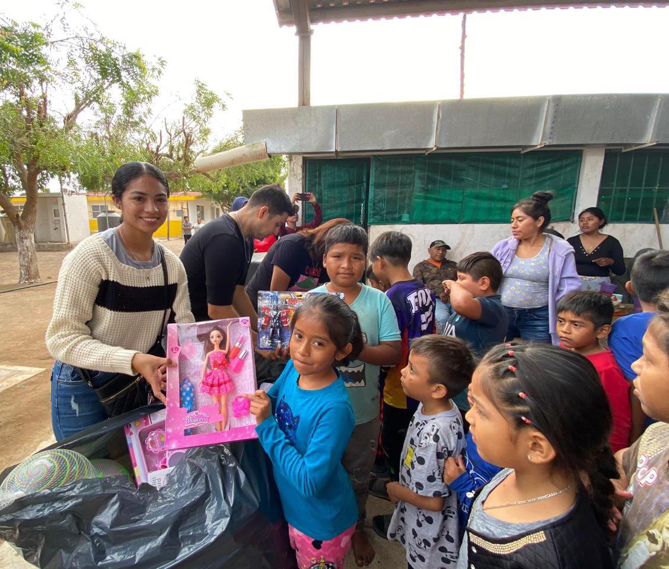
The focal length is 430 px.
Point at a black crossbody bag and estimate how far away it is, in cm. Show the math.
Location: (128, 384)
Opposite edges: (110, 416), (163, 255)
Size in the image = sqrt((163 - 110)^2 + (416 - 255)^2) = 169 px
Real size ≈ 62.1 cm
Distance from the camera = focal length * real size / size in the image = 430 * 62.1 / 169 = 158.0 cm
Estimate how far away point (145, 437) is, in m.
1.52
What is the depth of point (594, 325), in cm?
179.1
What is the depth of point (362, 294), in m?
1.80
